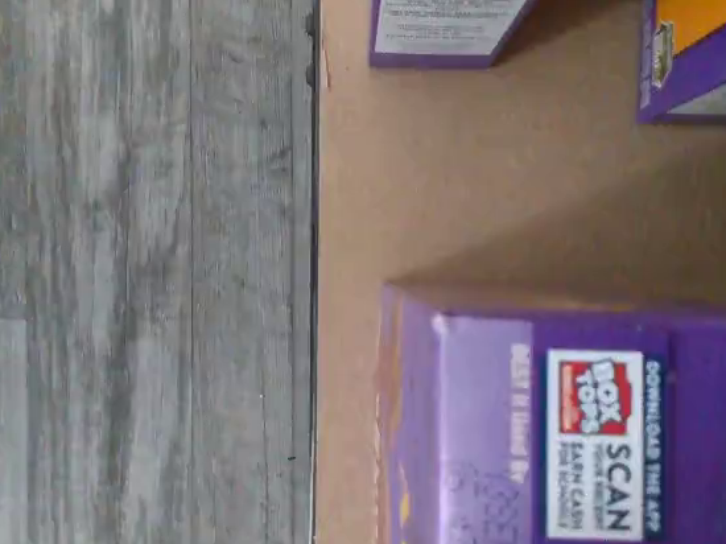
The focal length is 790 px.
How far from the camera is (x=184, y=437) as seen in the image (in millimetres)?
376

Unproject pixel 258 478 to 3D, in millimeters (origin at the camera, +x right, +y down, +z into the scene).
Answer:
(-50, 98, 377)

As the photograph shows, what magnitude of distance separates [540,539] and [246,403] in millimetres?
284

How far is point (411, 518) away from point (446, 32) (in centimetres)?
16.8

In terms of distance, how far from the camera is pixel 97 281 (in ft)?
1.227

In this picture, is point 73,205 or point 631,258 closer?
point 631,258

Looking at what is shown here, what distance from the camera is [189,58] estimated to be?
37.3cm

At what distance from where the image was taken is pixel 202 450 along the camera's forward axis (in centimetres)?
37.6

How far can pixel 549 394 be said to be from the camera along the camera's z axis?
10.6cm

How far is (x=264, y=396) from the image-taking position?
0.377 metres

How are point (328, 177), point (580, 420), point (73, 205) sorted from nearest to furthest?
point (580, 420)
point (328, 177)
point (73, 205)

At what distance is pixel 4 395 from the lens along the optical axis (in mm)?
373

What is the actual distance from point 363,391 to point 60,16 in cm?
22.5

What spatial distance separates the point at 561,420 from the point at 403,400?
0.208 ft

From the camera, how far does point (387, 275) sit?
30.9 cm

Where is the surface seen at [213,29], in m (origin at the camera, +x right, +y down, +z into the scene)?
(-0.070, -0.113, 0.373)

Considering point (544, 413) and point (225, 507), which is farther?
point (225, 507)

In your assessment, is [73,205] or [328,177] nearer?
[328,177]

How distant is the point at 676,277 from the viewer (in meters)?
0.310

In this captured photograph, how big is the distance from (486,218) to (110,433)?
8.01 inches

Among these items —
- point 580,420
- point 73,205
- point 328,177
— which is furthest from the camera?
point 73,205

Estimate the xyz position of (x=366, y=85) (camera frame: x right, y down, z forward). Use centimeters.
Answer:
(0.1, -7.2, 30.7)

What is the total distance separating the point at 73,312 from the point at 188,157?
0.090 meters
